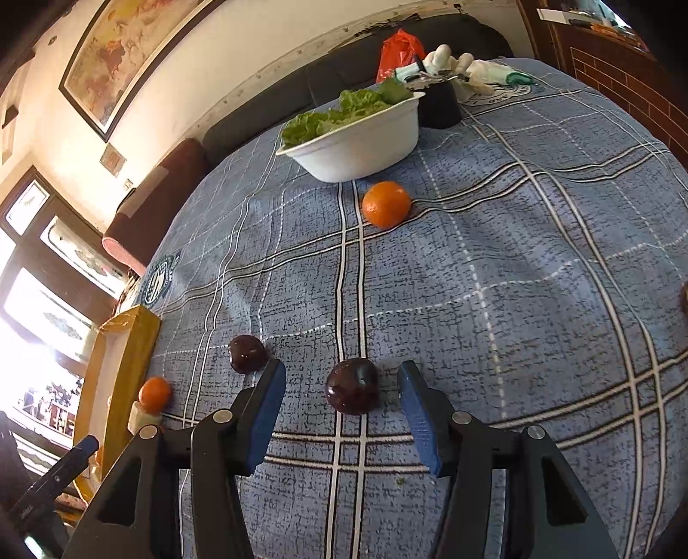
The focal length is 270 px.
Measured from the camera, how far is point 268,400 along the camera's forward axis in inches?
3.62

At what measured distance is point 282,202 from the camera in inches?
10.79

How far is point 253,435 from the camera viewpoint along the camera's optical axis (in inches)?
2.83

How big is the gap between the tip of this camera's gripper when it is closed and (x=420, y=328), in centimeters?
4.6

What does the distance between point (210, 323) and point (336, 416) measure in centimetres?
16.7

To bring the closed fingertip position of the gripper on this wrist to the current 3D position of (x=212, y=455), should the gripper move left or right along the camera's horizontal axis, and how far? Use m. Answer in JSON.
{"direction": "left", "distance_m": 0.036}

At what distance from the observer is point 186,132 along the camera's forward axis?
4.617ft

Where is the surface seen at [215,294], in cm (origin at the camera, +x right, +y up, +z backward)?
(-13.2, 0.3, -25.9)

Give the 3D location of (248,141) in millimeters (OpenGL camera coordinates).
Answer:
(-533, 902, -1280)

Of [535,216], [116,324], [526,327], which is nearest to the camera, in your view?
[526,327]

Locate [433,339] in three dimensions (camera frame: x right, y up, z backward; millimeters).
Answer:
(47, -22, -128)

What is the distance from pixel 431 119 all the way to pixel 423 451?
285 millimetres

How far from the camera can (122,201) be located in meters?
1.03

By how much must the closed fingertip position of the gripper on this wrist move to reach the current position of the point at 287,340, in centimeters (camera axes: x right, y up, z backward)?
(-3.7, 0.6, -4.7)

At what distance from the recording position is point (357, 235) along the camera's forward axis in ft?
0.65

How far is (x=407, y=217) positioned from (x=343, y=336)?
95 millimetres

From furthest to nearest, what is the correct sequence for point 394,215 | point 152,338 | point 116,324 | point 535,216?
point 116,324 → point 152,338 → point 394,215 → point 535,216

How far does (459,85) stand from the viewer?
203mm

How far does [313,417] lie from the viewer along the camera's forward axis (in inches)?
5.40

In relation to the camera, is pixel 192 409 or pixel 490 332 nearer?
pixel 490 332

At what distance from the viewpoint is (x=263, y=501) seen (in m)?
0.12

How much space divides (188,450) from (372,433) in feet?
0.29

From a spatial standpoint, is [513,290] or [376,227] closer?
[513,290]

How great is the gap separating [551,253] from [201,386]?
271 mm

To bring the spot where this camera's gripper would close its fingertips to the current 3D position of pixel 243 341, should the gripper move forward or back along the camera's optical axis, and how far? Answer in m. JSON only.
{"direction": "forward", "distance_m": 0.043}

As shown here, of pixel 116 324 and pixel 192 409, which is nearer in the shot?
pixel 192 409

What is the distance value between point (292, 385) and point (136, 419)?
7.18 inches
